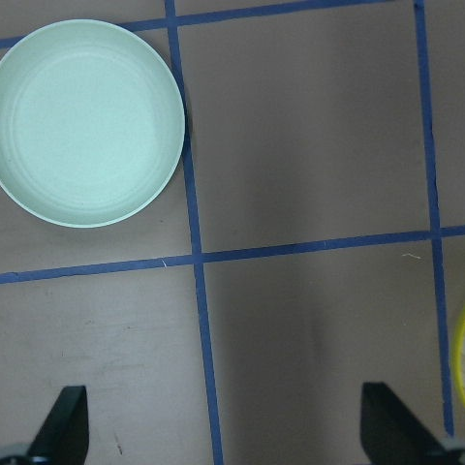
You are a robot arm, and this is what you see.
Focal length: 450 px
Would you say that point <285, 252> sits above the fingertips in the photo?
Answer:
yes
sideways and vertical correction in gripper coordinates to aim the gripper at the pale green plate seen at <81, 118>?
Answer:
12 centimetres to the left; 14 centimetres up
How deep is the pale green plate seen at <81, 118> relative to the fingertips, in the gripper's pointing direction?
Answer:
31 centimetres
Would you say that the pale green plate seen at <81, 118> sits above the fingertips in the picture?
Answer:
yes
